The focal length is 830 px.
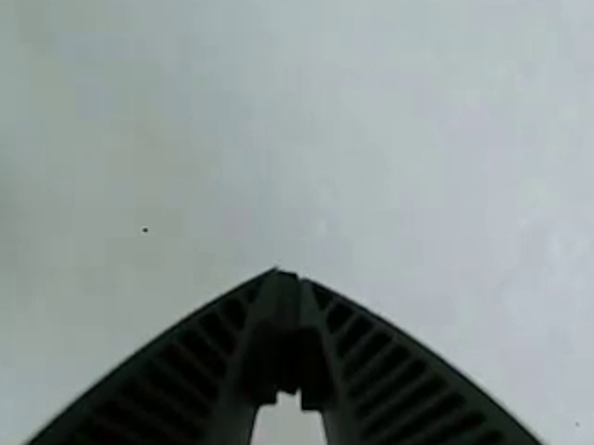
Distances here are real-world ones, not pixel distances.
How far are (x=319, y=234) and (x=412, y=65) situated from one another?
49mm

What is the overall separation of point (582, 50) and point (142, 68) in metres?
0.104

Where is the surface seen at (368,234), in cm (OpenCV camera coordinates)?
(1.8, 0.3, 20.9)

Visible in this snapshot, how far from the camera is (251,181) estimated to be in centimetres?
20.7

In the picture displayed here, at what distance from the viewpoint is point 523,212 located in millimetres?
202

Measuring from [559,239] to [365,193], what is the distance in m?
0.050

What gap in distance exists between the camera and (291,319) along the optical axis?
0.406ft

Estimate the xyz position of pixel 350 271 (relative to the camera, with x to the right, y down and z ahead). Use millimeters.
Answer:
(14, 12, 212)

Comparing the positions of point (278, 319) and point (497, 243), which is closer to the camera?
point (278, 319)

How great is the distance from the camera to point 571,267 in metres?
0.206

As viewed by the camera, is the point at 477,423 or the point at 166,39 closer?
the point at 477,423

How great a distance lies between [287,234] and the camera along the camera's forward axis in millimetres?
211

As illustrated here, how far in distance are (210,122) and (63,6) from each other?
4.4 cm

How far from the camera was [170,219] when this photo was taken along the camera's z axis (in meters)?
0.213

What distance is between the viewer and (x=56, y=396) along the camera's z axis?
234 millimetres

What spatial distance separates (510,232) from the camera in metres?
0.204

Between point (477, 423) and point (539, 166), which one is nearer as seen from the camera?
point (477, 423)

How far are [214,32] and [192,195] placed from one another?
41mm

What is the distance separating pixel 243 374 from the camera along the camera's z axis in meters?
0.111

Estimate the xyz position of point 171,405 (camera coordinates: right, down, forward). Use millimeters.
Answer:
(-15, 22, 102)
